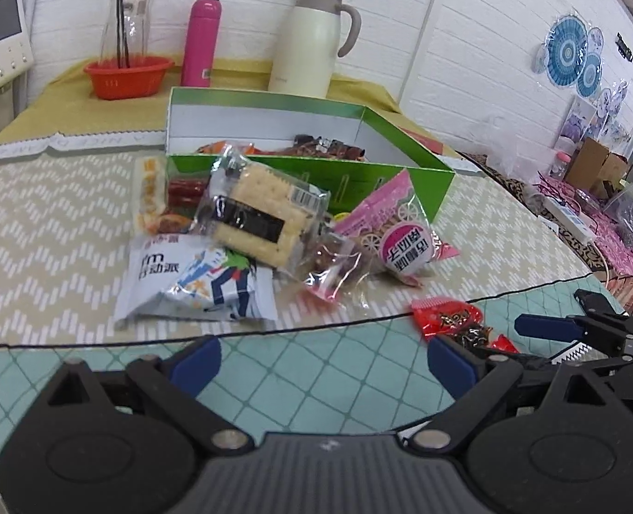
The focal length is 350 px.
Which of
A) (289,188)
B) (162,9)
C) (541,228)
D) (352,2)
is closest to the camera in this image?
(289,188)

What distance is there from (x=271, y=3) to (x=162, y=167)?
628 millimetres

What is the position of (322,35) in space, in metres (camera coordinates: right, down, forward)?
(0.007, -0.444, 0.590)

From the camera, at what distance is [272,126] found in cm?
44.0

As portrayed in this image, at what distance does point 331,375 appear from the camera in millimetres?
198

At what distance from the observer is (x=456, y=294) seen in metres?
0.285

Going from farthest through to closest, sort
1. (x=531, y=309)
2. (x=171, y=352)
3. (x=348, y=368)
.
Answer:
(x=531, y=309) → (x=348, y=368) → (x=171, y=352)

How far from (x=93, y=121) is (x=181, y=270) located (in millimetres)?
389

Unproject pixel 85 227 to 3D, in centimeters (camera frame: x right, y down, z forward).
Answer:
(-19.3, -2.4, 24.1)

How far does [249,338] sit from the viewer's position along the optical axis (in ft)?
0.671

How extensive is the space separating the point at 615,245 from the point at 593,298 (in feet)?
2.673

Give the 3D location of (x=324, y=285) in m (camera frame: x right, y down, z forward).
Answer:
(0.006, 0.019, 0.229)

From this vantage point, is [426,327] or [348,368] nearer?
[348,368]

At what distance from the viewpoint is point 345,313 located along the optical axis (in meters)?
0.240

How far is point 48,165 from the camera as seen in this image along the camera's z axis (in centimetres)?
29.7

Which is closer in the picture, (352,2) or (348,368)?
(348,368)

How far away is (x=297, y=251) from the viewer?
243mm

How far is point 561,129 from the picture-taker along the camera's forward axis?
44.25 inches

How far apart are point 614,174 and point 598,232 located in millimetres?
604

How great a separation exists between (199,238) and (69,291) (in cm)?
10.3

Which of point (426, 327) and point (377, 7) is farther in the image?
point (377, 7)

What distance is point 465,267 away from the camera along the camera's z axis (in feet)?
1.060

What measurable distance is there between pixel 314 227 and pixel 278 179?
0.143ft
